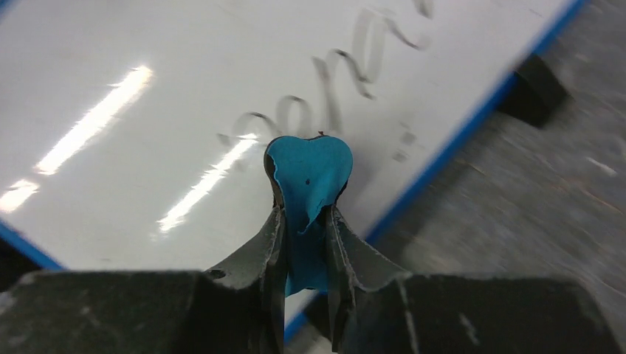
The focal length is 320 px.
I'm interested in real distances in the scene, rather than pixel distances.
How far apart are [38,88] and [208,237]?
10.6 centimetres

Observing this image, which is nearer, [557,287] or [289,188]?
[557,287]

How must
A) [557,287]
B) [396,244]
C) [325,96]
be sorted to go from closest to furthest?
[557,287] < [325,96] < [396,244]

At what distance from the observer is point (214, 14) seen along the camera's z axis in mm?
151

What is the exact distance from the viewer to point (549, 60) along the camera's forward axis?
17.9 centimetres

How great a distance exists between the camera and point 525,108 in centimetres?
16.6

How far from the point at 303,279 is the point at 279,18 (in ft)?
0.397

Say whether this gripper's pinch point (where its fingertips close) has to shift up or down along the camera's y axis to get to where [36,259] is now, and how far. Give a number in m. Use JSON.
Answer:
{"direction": "down", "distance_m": 0.023}

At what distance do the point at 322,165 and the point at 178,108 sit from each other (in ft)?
0.249

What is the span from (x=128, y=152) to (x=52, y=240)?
5.8 centimetres

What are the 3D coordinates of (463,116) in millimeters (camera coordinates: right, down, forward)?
(77, -31, 160)

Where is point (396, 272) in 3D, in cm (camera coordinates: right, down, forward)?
(2.0, 2.3, 7.7)

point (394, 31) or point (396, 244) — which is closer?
point (394, 31)

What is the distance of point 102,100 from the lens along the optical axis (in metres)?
0.151

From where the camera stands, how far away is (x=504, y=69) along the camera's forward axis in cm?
15.9

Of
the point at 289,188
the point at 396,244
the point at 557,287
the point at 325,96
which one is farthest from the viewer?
the point at 396,244

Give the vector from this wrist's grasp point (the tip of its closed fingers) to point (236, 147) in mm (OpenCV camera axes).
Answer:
(-35, -32, 6)

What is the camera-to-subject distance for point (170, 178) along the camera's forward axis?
155mm

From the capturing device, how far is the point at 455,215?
171 millimetres

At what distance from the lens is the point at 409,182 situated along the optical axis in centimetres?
16.2

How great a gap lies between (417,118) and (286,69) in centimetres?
6.9

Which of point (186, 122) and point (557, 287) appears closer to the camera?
point (557, 287)

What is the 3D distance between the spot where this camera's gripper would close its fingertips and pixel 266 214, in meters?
0.024

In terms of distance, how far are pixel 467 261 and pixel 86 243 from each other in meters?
0.189

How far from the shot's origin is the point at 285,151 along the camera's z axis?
0.135 meters

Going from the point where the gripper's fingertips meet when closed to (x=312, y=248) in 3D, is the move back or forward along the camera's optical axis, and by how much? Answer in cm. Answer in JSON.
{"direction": "back", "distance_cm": 1.8}

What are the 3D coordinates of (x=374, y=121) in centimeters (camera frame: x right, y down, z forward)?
(3.1, -2.8, 15.8)
